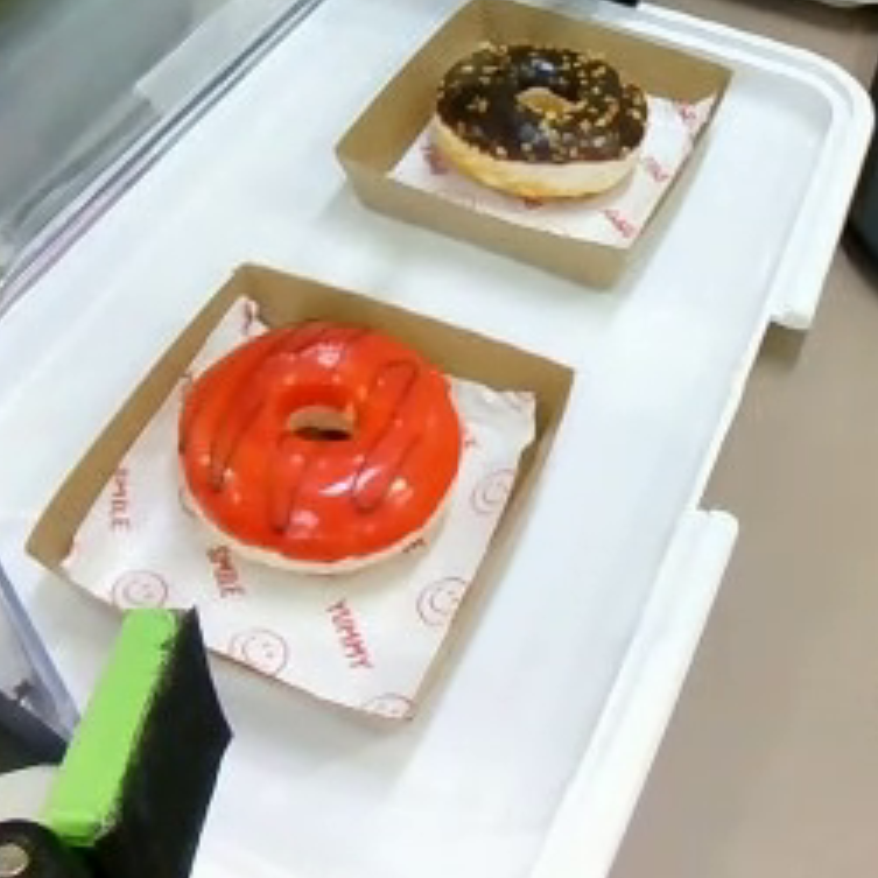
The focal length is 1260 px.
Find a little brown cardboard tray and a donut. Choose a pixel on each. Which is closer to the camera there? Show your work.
Little brown cardboard tray: at (673, 75), depth ≈ 58.6 cm
Donut: at (323, 442), depth ≈ 40.5 cm
Compare the depths: 40.5 < 58.6
Closer: donut
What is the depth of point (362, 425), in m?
0.406
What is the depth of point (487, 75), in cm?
55.2
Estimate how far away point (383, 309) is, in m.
0.447
